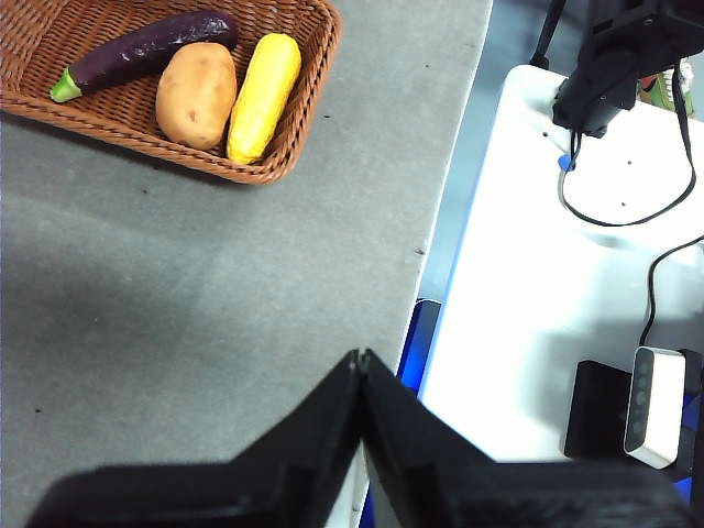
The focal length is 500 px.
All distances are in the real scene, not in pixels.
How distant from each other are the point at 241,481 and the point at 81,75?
1.505 ft

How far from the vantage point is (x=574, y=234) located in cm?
51.8

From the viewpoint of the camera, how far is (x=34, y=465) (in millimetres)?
364

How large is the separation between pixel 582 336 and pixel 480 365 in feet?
0.351

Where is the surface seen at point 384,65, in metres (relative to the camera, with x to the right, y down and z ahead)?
(0.025, -0.205, 0.515)

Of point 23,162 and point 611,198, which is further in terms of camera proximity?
point 611,198

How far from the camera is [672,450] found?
384mm

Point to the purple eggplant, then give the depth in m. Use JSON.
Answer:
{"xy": [144, 50], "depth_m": 0.430}

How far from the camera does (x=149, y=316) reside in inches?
16.04

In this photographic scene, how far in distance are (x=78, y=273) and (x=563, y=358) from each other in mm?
435

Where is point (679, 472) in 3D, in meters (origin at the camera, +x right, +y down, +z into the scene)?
(0.248, 0.162, 0.389)

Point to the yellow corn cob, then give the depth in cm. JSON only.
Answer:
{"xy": [265, 92], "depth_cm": 42.0}

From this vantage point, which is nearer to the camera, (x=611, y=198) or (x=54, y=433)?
(x=54, y=433)

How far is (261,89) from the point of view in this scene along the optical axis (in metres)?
0.420

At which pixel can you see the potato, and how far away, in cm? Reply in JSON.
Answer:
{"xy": [196, 96], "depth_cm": 40.3}

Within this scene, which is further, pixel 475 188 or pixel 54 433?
pixel 475 188

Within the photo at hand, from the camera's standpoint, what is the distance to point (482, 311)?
483 mm

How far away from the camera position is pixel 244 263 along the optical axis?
432 millimetres

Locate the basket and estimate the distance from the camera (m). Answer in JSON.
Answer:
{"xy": [298, 122], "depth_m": 0.408}

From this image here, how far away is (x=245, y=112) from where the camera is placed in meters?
0.413

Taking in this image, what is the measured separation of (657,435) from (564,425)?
0.081 metres
